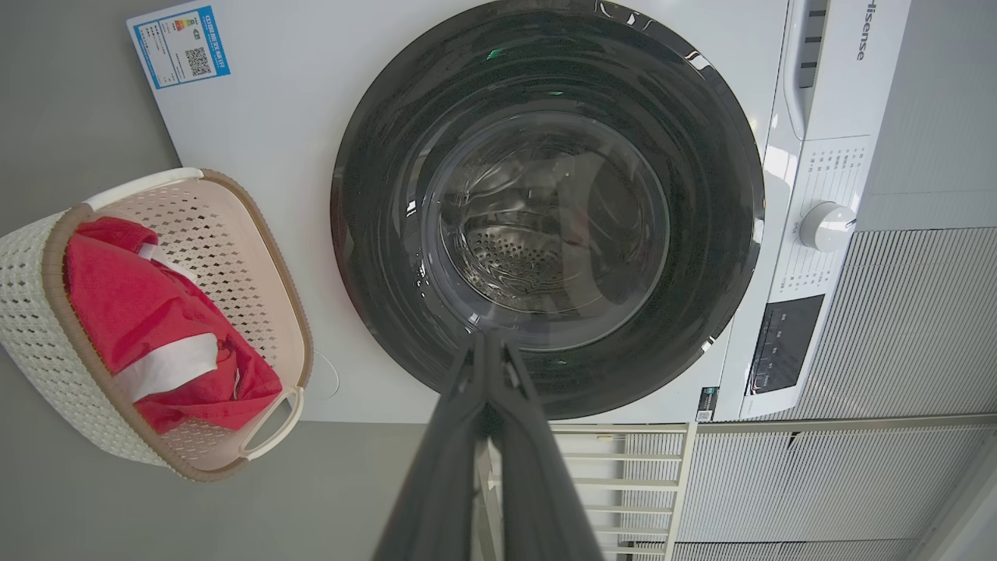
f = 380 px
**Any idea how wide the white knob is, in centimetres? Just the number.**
5.1

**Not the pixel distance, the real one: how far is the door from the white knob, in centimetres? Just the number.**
46.1

